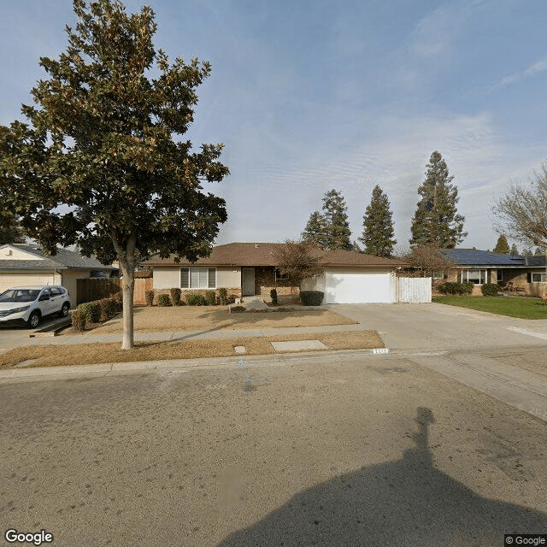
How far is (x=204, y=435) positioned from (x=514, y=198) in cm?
2385

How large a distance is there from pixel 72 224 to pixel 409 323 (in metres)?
12.4

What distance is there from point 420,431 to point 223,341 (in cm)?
639

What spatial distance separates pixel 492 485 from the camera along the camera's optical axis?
3.03 m

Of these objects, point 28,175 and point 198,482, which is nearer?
point 198,482

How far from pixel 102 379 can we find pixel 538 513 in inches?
276

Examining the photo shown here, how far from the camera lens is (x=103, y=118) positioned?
23.3 ft

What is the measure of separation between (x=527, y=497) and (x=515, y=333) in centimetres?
979

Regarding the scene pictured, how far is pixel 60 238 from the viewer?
8195 millimetres

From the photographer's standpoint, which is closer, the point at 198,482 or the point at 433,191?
the point at 198,482

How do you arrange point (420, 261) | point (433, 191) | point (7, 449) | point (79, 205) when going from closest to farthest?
point (7, 449) < point (79, 205) < point (420, 261) < point (433, 191)

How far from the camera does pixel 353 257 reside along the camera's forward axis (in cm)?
2217

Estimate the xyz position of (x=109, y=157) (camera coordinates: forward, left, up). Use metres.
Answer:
(6.69, 3.59, 2.54)

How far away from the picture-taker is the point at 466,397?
17.3ft

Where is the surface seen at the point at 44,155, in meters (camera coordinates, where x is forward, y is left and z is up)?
(6.99, 5.26, 2.69)

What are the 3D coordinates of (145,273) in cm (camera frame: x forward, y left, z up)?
(3288, 1377, -5)

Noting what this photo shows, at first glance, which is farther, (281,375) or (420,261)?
(420,261)

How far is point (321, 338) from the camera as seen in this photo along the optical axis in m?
9.77

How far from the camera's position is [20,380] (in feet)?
21.3

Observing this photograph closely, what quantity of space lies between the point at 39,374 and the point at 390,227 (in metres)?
44.3

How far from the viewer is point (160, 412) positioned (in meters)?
4.79

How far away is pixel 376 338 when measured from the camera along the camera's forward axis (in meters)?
9.70

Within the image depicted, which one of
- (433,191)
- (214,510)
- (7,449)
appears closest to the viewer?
(214,510)
